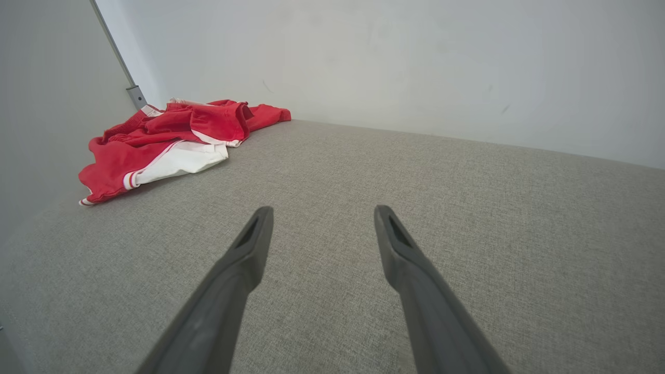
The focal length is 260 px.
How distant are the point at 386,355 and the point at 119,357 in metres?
0.182

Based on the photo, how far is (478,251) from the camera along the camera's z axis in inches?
7.51

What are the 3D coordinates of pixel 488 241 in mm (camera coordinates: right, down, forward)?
(121, 45, 197)

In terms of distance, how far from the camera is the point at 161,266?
0.226m

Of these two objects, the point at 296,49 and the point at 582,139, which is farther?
the point at 296,49

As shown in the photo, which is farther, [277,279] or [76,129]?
[76,129]

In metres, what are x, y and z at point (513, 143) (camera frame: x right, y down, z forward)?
(0.341, -0.075, 0.477)

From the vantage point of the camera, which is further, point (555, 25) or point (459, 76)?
point (459, 76)

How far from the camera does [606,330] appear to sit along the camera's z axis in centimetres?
13.7

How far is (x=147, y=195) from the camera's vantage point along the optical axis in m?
0.323

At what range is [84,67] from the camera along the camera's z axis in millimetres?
759

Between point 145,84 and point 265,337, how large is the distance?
1155 millimetres

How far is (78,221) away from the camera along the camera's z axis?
309 millimetres

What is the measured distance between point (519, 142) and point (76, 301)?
0.655 meters

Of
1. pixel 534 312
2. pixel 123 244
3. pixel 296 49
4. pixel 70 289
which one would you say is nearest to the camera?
pixel 534 312

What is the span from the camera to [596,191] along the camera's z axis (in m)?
0.234

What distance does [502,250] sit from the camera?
18.9cm

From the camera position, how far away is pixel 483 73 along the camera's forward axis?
44.5 cm

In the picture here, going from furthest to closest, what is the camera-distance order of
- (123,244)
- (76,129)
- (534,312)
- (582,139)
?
(76,129)
(582,139)
(123,244)
(534,312)

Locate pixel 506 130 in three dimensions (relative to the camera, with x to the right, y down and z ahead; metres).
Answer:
(0.326, -0.099, 0.473)

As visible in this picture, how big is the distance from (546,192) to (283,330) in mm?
261

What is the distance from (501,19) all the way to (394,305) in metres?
0.469

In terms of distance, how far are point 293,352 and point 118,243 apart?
0.761ft
